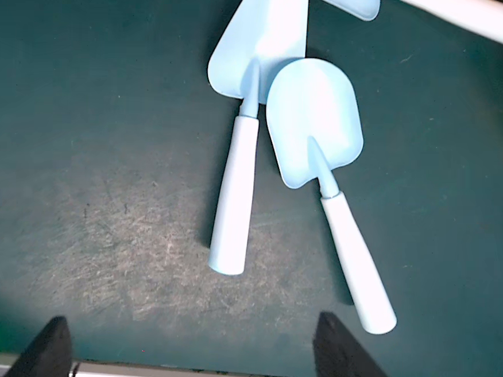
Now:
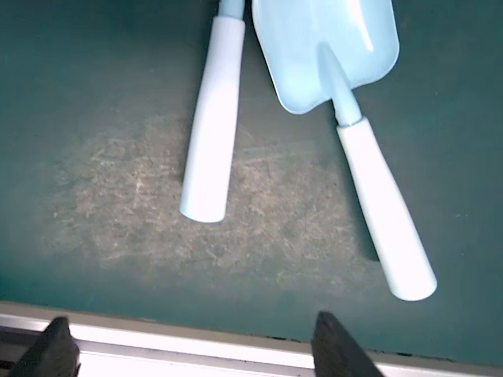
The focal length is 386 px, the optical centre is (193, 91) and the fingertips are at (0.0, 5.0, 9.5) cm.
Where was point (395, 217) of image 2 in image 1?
[365, 267]
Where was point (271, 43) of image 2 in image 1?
[278, 136]
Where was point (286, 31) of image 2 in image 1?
[288, 128]
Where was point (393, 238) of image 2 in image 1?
[364, 284]
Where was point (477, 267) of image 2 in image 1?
[419, 307]
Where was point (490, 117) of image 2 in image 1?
[423, 192]
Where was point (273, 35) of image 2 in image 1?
[279, 130]
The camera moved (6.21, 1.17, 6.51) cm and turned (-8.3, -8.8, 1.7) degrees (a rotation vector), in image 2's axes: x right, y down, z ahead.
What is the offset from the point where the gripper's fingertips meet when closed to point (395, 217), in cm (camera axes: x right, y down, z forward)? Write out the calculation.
Match in image 1: (365, 267)
Lens distortion: small
Without the rotation = (365, 267) rotated by (8.3, 8.8, -1.7) degrees = (434, 209)
Disparity in x = 434 - 395 = 39 px
Pixels from centre = 434 - 193 = 241 px
Depth = (focal length * move right - pixels from centre * move ahead) / disparity = (386 * 6.21 - 241 * 6.51) / 39 = (2397.06 - 1568.91) / 39 = 828.15 / 39 = 21.2 cm
Right of the camera: about 11.1 cm
Down from the camera: about 6.5 cm
From the fingertips = (right, down, depth) - fingertips = (11.1, 6.5, 21.2) - (0.0, 5.0, 9.5) = (11.1, 1.5, 11.7) cm
If I closed now, would that point be between the fingertips? no
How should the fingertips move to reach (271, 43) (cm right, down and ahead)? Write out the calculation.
Match in image 1: (278, 136)
Lens distortion: small
Without the rotation = (278, 136) rotated by (8.3, 8.8, -1.7) degrees = (343, 77)
Disparity in x = 343 - 271 = 72 px
Pixels from centre = 343 - 193 = 150 px
Depth = (focal length * move right - pixels from centre * move ahead) / disparity = (386 * 6.21 - 150 * 6.51) / 72 = (2397.06 - 976.5) / 72 = 1420.56 / 72 = 19.7 cm
Right of the camera: about 4.0 cm
Down from the camera: about -2.3 cm
From the fingertips = (right, down, depth) - fingertips = (4.0, -2.3, 19.7) - (0.0, 5.0, 9.5) = (4.0, -7.3, 10.2) cm
If I closed now, would that point be between the fingertips? no
